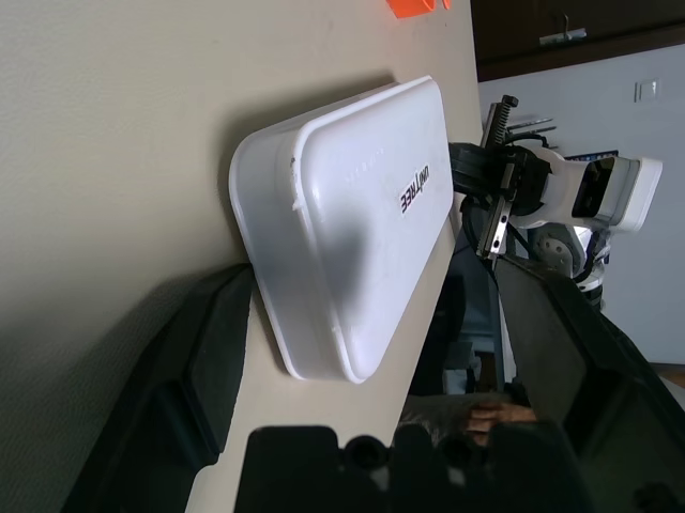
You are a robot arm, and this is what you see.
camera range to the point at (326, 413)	19 cm
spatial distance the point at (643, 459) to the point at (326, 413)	14 cm
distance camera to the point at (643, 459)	7 cm
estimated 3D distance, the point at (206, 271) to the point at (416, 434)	8 cm
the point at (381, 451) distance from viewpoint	7 cm
